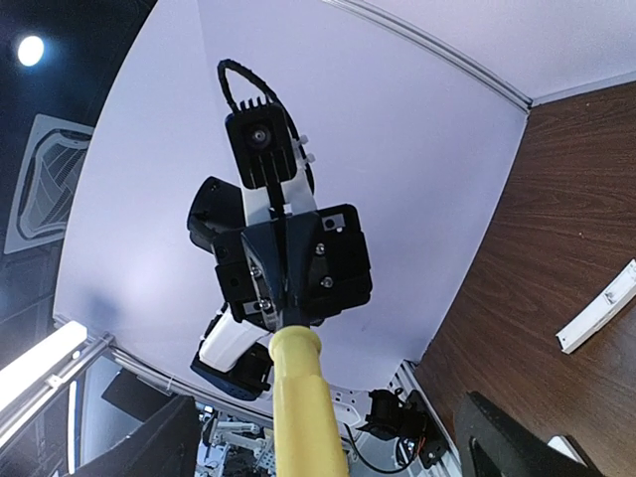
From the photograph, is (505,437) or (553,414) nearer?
(505,437)

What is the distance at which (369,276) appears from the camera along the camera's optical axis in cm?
22.5

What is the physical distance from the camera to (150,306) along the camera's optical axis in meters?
0.727

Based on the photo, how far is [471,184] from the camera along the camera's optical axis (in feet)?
2.414

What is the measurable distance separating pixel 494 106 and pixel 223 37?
2.175 feet

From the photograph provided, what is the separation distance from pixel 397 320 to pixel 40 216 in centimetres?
241.1

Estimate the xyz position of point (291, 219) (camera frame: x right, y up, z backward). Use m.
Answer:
(-0.019, 0.010, -0.201)

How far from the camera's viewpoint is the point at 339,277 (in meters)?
0.223

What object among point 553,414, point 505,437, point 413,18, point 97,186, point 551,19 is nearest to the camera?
point 505,437

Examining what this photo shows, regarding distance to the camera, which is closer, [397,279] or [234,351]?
[234,351]

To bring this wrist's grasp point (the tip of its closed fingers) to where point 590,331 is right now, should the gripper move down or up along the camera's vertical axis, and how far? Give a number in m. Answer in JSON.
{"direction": "down", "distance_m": 0.068}

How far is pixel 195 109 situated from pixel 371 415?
0.712m

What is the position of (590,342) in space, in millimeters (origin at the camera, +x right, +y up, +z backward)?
(352, -140, -330)

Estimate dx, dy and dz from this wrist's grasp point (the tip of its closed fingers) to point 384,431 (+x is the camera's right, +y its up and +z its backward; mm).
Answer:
(110, -303, -446)

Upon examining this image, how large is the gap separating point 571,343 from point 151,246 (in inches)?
32.04

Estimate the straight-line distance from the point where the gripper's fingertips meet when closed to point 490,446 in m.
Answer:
0.048

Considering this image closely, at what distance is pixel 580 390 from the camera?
0.312 metres

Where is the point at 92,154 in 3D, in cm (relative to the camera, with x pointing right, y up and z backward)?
(-55.0, 19.5, -66.2)

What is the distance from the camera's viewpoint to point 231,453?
321.9 cm

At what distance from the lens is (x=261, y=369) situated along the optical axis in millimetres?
516

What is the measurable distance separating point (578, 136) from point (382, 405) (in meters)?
0.618

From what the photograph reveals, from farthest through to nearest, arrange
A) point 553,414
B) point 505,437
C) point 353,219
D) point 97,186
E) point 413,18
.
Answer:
point 97,186, point 413,18, point 553,414, point 353,219, point 505,437

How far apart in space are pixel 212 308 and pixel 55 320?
495 millimetres

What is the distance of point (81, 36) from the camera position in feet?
5.257

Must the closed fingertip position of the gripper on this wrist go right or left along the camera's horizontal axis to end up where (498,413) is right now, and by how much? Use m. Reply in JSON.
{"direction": "right", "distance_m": 0.045}

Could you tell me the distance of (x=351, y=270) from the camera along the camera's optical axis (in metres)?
0.225

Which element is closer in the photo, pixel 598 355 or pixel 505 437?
pixel 505 437
